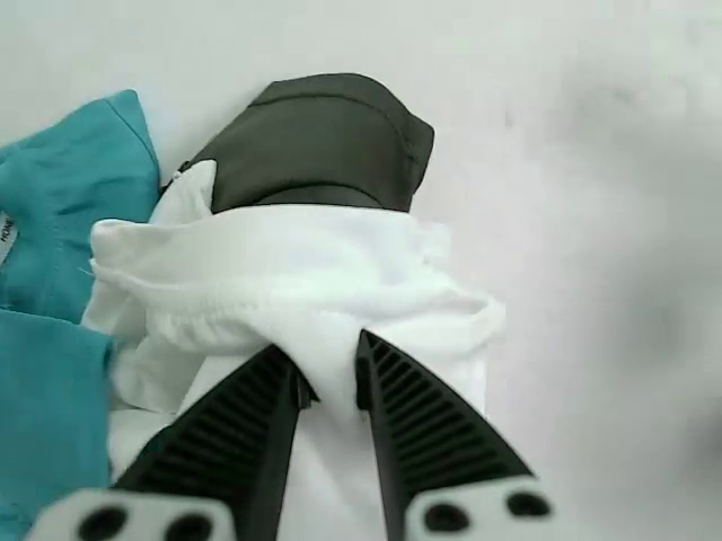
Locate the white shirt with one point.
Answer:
(306, 282)

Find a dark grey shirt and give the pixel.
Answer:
[320, 135]

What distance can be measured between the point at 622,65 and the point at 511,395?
171 mm

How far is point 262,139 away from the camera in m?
0.18

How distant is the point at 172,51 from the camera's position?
0.856 ft

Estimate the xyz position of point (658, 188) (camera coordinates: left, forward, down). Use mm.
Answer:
(-145, 250, -40)

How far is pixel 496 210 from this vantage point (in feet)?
0.84

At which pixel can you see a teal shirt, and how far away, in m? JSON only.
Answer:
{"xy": [68, 180], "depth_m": 0.242}

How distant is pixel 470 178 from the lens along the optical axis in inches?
10.07

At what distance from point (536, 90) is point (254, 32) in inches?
5.61

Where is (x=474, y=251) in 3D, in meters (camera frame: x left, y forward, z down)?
(-0.058, 0.260, -0.009)

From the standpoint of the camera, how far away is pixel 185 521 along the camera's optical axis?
72 mm

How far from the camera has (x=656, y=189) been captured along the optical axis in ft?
0.82

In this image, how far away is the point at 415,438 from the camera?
9.1cm

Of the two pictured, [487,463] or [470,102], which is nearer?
[487,463]

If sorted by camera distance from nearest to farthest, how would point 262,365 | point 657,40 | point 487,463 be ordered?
point 487,463, point 262,365, point 657,40

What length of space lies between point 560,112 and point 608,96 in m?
0.02

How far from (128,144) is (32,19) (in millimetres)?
92

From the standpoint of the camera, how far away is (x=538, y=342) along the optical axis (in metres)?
0.26
